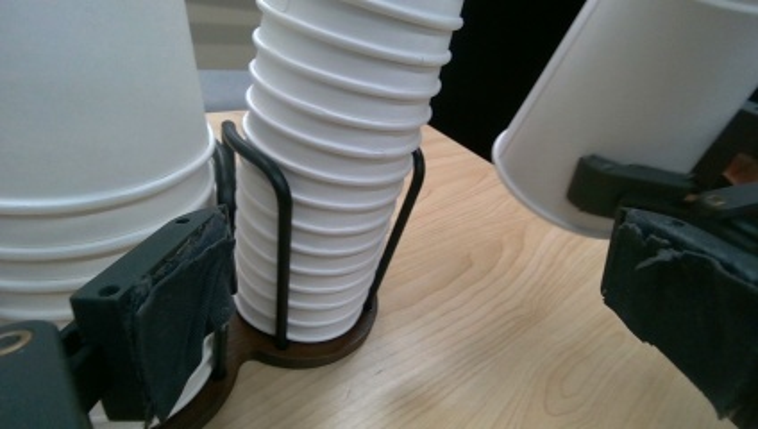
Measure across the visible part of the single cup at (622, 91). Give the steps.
True size: about 6.8 cm
Endpoints: (557, 49), (707, 146)
Apparent size = sqrt((707 - 557)^2 + (146 - 49)^2) = 179 px
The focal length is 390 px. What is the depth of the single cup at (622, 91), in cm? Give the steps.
Depth = focal length * true size / apparent size = 390 * 6.8 / 179 = 14.8 cm
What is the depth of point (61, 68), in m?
0.093
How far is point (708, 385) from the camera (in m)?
0.068
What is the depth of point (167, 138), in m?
0.121
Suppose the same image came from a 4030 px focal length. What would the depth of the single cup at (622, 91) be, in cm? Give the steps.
Depth = focal length * true size / apparent size = 4030 * 6.8 / 179 = 153.1 cm
